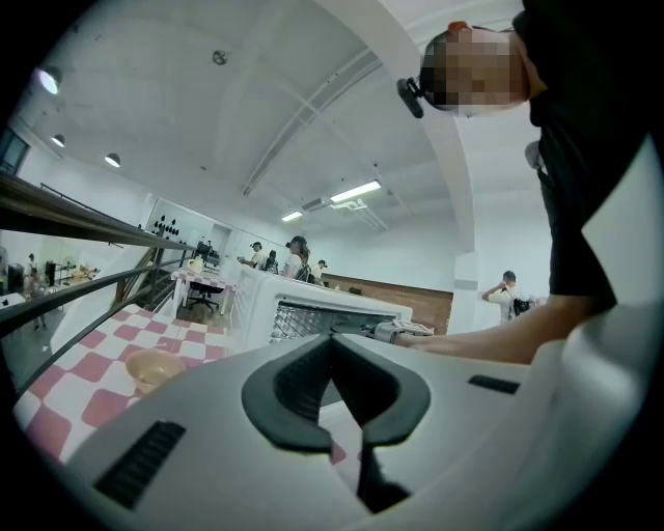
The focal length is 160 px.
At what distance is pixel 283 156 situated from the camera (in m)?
3.025

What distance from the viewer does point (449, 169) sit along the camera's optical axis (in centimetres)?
99.5

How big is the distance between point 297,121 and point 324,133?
50.7 centimetres

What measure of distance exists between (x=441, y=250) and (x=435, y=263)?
12.16 inches

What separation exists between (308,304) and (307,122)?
2898 mm

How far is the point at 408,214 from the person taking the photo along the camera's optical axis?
3.373m

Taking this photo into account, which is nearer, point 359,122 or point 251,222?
point 359,122

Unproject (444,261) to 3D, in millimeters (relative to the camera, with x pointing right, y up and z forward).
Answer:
(2303, -8, 2723)

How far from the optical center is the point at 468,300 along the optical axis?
2116 mm

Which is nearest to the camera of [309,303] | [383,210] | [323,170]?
[309,303]

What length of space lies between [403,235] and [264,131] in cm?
380.6

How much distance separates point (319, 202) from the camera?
3497mm

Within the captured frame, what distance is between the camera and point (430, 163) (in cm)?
217.3

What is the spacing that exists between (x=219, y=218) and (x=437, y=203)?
21.394 feet

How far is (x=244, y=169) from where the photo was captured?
3.799 metres

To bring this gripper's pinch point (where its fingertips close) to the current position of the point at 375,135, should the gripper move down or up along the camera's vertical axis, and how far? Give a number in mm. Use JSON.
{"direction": "up", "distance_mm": 2098}

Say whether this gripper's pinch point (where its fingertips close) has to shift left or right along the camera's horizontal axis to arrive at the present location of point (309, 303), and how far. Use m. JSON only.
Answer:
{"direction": "left", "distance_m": 0.038}

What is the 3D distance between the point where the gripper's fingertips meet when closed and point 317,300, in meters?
0.127

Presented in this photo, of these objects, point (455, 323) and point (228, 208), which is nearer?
point (455, 323)

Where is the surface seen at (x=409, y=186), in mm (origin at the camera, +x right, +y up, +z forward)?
(1667, 1574, 2879)

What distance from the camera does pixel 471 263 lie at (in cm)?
213.6

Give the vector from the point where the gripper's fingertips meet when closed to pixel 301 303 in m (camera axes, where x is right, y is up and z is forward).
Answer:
(-0.049, -0.009, 0.116)

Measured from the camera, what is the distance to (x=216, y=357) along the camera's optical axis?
0.352m

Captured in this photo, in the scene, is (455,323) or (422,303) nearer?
(455,323)

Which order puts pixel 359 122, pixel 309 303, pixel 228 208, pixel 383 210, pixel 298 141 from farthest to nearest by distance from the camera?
pixel 228 208
pixel 383 210
pixel 298 141
pixel 359 122
pixel 309 303

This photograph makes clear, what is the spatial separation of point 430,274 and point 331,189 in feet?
10.263

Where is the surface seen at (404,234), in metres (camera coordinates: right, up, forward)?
(1.790, 0.638, 3.515)
